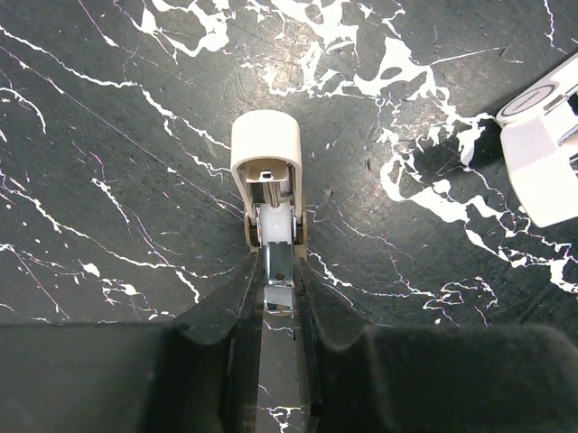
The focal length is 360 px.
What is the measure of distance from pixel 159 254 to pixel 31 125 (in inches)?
3.41

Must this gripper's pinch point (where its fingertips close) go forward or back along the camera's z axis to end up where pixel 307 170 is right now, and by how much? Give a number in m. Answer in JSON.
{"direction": "forward", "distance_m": 0.022}

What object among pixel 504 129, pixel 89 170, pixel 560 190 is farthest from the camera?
pixel 89 170

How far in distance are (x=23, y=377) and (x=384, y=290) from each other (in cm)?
17.5

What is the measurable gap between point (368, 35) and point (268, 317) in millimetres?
147

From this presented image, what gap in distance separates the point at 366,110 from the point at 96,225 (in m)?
0.145

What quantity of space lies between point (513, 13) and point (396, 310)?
0.150 metres

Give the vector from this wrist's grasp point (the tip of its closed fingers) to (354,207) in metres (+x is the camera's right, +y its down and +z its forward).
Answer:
(0.037, -0.024, 0.026)

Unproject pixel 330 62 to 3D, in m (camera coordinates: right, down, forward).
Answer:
(0.022, -0.071, 0.160)

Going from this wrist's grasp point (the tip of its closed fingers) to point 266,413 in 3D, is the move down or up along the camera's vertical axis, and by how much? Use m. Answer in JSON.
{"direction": "down", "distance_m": 0.095}

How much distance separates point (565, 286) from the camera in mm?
184

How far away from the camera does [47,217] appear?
17.9cm

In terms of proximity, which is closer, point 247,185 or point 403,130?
point 247,185

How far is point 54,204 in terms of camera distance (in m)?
0.177

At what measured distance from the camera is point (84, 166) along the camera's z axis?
6.79 inches

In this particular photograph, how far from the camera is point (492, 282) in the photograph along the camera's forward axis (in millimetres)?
184

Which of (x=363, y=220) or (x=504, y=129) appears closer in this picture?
(x=504, y=129)

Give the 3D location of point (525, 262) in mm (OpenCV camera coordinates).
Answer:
(126, 22, 181)

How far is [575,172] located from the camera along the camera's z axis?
106 mm

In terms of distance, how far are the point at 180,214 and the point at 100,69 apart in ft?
0.249

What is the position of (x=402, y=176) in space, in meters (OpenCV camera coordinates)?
(0.058, -0.021, 0.172)

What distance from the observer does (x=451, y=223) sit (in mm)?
177

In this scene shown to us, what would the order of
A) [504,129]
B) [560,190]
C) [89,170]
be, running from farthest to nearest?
[89,170] → [504,129] → [560,190]

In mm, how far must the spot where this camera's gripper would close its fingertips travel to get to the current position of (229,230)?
41

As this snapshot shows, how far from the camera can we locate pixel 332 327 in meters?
0.075

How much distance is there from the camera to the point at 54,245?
18.2 cm
